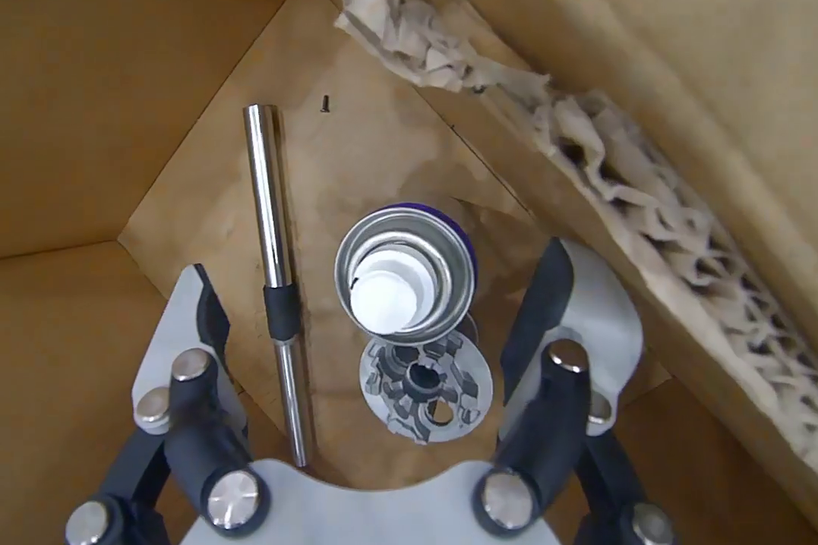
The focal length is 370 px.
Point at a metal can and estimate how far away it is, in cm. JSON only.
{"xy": [404, 262], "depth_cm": 9.5}
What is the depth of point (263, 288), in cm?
21.3
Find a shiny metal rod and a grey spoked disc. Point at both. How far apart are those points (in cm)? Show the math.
Shiny metal rod: at (282, 307), depth ≈ 21.2 cm
Grey spoked disc: at (431, 392), depth ≈ 15.2 cm
Gap in the image plane ≈ 8.2 cm
Depth gap = 21.2 − 15.2 = 6.0 cm
Distance = √(gap in the image plane² + depth gap²) = √(8.2² + 6.0²) = 10.2 cm
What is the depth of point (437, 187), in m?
0.194
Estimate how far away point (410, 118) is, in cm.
19.2
